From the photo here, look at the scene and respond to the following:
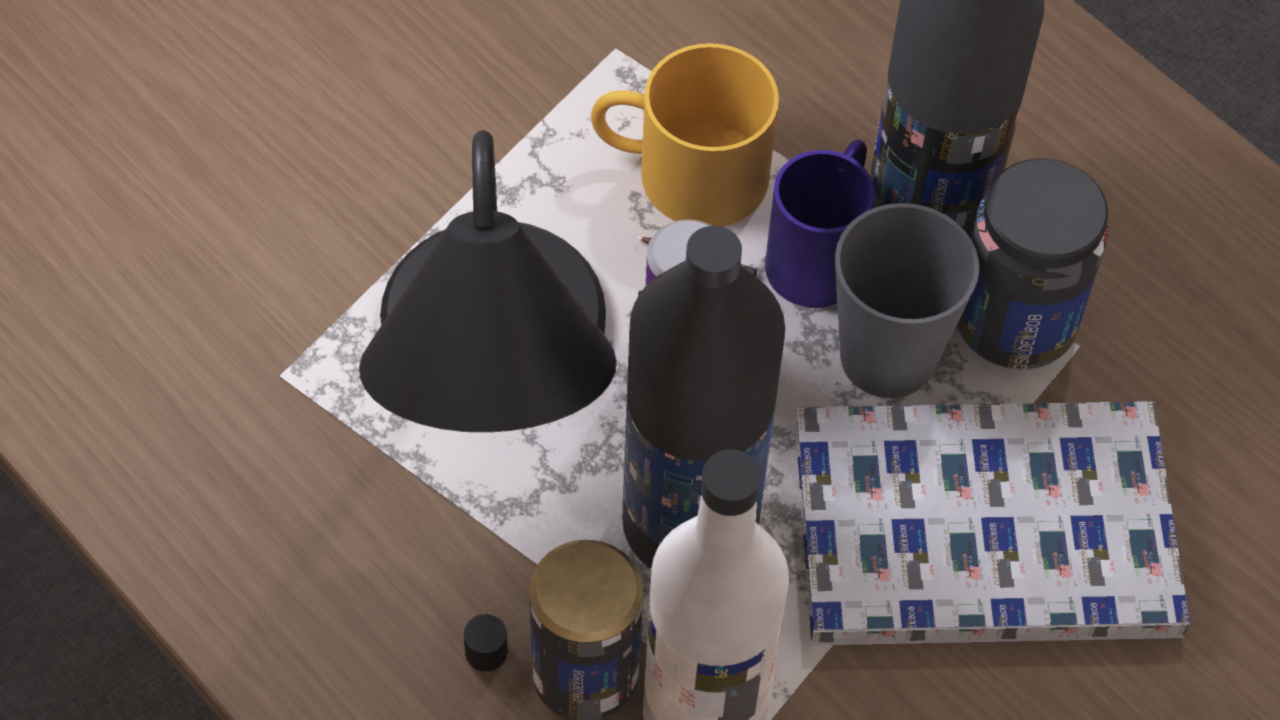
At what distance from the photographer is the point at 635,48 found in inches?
71.65

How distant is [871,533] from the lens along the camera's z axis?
1.59m

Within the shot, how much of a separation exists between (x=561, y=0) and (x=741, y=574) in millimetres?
631

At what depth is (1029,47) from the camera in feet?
5.07

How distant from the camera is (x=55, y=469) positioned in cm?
162.9

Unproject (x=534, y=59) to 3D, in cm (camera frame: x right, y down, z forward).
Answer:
(-7.6, -21.6, 181.2)

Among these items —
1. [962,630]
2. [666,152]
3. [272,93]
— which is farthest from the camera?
[272,93]

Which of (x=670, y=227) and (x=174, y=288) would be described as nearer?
(x=670, y=227)

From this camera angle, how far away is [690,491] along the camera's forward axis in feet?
4.91

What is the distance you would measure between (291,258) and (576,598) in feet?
1.28

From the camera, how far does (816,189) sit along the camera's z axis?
1.70 metres

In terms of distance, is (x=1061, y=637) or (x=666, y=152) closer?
(x=1061, y=637)

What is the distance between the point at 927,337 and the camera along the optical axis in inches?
62.57

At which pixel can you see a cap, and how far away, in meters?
[485,642], 1.543 meters

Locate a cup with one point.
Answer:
(903, 283)

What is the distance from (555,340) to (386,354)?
9.8 cm

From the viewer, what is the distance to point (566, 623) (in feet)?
4.75

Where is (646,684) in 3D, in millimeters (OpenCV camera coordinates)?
(4, 193, 1499)

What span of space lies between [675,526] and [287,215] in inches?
15.25
